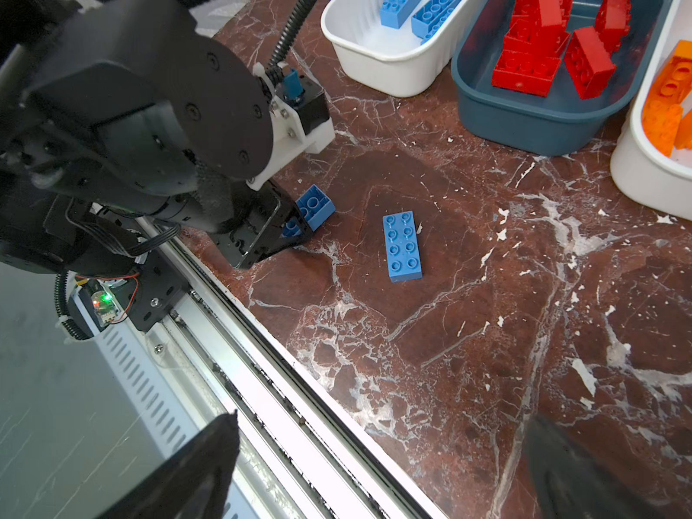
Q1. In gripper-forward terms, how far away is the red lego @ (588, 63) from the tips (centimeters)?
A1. 29.3 centimeters

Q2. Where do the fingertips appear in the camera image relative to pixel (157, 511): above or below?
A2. above

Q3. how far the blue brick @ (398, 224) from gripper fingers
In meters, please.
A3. 0.226 meters

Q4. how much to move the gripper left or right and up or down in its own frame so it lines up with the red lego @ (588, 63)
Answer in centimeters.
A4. 22.3 centimeters right and 12.2 centimeters up

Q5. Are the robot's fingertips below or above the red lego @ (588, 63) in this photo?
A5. below

